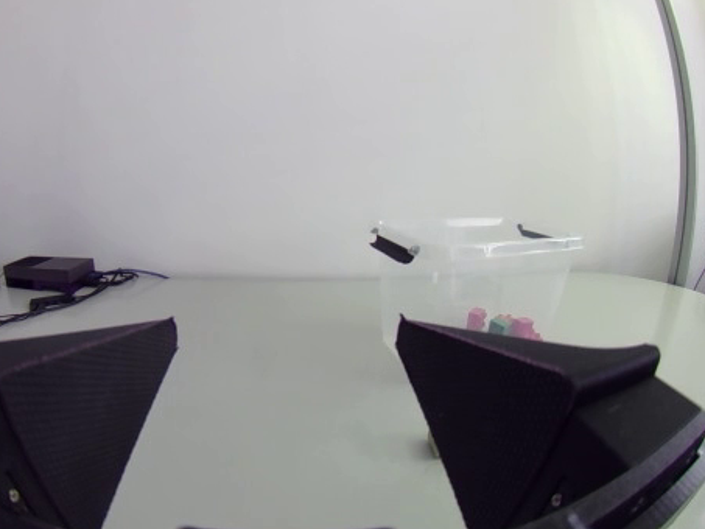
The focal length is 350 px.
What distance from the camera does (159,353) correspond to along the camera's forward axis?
85mm

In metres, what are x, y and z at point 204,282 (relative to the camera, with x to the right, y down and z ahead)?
(-0.330, 0.044, 0.743)

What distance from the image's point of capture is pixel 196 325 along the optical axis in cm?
53.3

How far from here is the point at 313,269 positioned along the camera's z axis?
81.2 centimetres

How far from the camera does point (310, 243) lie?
79.5 cm

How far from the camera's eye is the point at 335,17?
2.174 ft

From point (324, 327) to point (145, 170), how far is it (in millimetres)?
550

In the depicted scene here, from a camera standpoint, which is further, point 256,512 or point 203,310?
point 203,310

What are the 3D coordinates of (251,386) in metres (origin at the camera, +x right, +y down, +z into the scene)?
(-0.116, 0.149, 0.394)

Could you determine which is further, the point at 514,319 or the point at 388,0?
the point at 388,0

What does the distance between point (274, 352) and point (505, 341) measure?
442mm

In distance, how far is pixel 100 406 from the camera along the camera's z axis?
0.184ft

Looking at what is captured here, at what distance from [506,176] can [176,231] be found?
32.31 inches

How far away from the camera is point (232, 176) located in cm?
73.0

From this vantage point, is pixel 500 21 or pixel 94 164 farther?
pixel 500 21

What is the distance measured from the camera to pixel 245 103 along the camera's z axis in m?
0.690

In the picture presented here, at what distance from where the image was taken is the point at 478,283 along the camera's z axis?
0.378m

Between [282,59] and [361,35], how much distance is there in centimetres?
19.4

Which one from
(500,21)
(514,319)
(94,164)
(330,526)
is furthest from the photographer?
(500,21)

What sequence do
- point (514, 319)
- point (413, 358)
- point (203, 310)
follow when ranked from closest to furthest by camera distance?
point (413, 358) < point (514, 319) < point (203, 310)

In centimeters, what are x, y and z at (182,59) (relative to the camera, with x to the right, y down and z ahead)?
(-37.1, -46.9, 63.7)

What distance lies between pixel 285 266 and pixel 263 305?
175 mm

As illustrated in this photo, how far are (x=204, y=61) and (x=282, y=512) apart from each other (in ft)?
2.713
